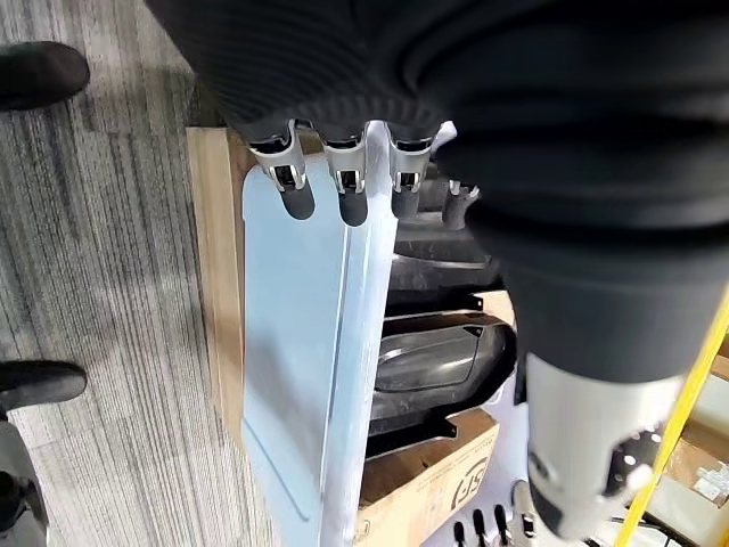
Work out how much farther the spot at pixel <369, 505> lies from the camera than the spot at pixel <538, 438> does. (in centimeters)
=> 27.3 centimeters
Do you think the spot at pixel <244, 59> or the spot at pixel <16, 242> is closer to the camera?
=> the spot at pixel <244, 59>
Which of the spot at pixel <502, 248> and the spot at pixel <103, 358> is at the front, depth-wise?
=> the spot at pixel <502, 248>
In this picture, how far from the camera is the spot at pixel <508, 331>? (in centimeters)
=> 43.0 centimeters
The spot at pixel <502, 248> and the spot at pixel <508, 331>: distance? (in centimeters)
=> 39.8 centimeters
